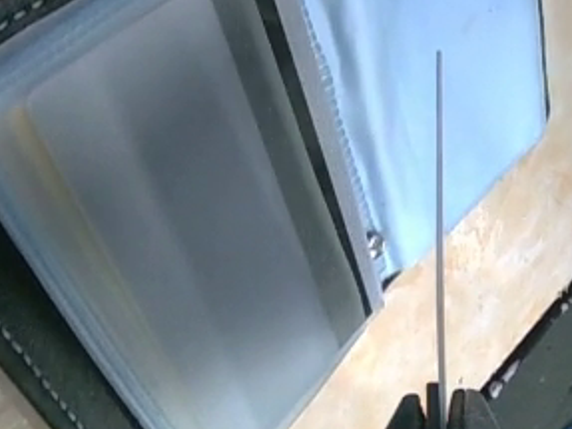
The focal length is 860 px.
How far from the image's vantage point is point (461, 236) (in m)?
0.24

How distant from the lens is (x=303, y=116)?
0.17m

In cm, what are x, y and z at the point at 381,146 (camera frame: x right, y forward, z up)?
(2.2, 19.2, 1.5)

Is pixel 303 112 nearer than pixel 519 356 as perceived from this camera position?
Yes

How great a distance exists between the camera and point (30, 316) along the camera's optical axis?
13.9 centimetres

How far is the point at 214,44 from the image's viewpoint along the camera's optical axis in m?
0.15

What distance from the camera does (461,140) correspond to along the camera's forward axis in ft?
0.69

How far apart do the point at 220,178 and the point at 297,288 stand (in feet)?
0.11

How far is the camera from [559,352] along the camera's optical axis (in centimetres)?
30.4

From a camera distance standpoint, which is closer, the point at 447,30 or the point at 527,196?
the point at 447,30

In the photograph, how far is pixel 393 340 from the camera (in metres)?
0.23

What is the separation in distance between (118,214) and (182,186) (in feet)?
0.04

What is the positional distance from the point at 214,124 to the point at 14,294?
0.04 meters

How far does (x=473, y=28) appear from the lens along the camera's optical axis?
20.2 cm

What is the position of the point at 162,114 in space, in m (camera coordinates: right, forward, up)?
(-0.018, 0.142, 0.015)

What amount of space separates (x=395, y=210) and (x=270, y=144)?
0.175 ft

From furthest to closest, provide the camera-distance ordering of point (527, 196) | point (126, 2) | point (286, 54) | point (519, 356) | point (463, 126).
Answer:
point (519, 356) > point (527, 196) > point (463, 126) > point (286, 54) > point (126, 2)

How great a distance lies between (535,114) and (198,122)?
117 mm

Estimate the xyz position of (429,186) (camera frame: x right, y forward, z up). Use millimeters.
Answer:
(35, 209, 7)

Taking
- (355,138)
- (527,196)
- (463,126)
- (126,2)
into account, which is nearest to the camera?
(126,2)

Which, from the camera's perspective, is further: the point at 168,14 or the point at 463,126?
the point at 463,126

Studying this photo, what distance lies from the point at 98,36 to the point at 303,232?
0.06m

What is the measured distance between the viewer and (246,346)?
0.554ft
